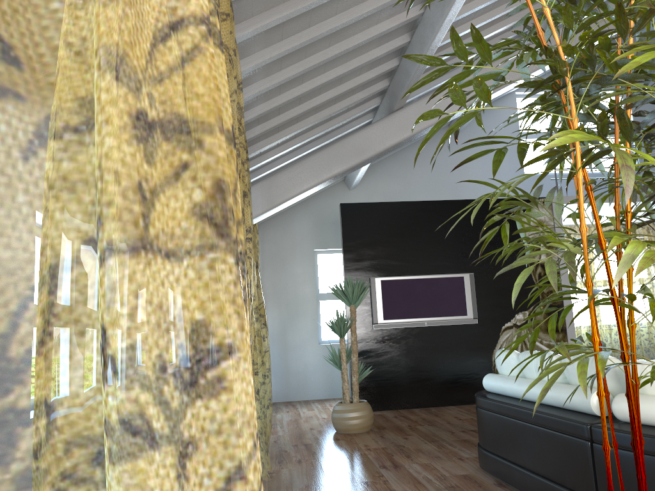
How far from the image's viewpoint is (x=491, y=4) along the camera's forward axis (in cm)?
520

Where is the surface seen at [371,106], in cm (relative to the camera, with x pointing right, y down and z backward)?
(47, -147, -600)

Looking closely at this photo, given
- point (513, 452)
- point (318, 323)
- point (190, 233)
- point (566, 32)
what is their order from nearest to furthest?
point (566, 32) < point (513, 452) < point (318, 323) < point (190, 233)

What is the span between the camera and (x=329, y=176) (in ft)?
18.5

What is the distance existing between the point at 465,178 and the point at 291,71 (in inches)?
225

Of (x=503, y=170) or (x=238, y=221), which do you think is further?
(x=238, y=221)

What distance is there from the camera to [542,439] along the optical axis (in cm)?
297

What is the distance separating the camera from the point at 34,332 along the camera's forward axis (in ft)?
20.2

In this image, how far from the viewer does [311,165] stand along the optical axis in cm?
563

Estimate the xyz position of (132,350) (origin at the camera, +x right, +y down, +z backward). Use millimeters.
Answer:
(-4281, 2313, -12467)

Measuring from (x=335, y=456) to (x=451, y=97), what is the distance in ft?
12.5

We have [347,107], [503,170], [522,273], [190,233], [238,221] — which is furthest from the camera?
[190,233]

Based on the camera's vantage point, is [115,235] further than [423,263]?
Yes

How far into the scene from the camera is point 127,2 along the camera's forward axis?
30.7 ft

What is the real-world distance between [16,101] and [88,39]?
6.16 metres

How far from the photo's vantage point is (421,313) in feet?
23.3

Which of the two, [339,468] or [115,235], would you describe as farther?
[115,235]

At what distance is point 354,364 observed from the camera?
568cm

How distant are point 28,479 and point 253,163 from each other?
394 cm

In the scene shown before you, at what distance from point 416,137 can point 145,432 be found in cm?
903

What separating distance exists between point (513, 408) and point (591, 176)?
7.36 meters

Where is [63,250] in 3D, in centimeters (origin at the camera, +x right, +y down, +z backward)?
(-589, 12, -1264)

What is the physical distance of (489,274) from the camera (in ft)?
24.0
